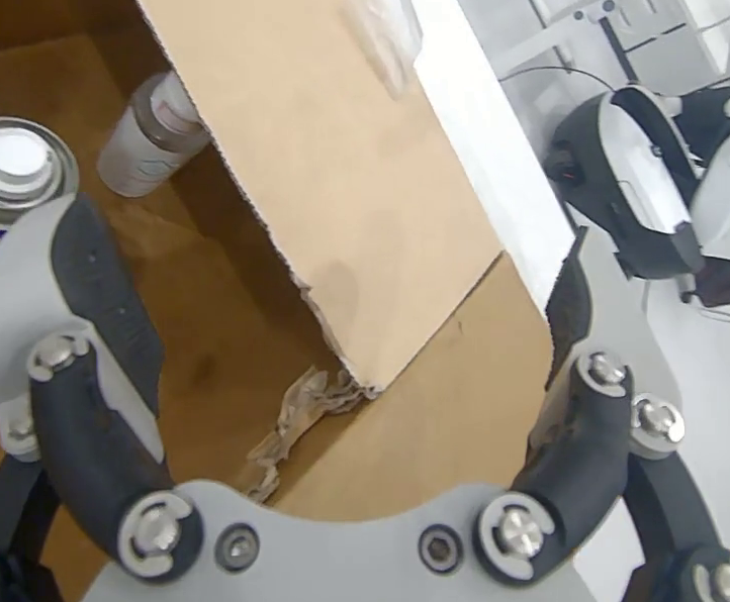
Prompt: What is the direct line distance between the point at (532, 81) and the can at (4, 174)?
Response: Going straight from the point at (532, 81) to the can at (4, 174) covers 205.6 cm.

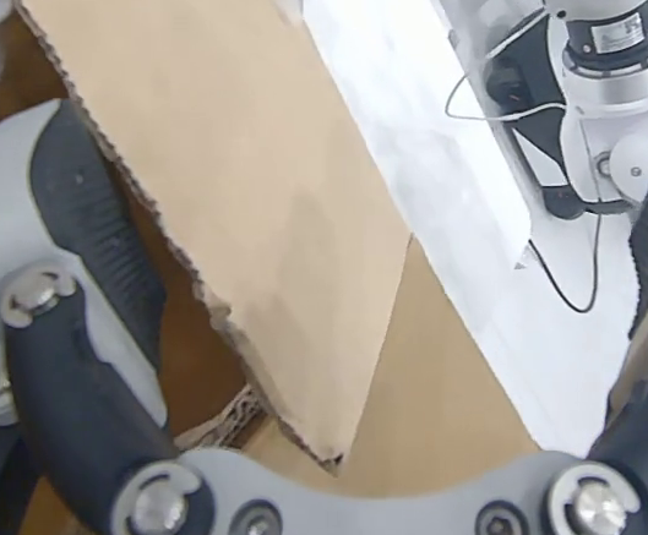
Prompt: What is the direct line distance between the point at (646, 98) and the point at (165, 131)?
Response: Going straight from the point at (646, 98) to the point at (165, 131) covers 31.7 cm.

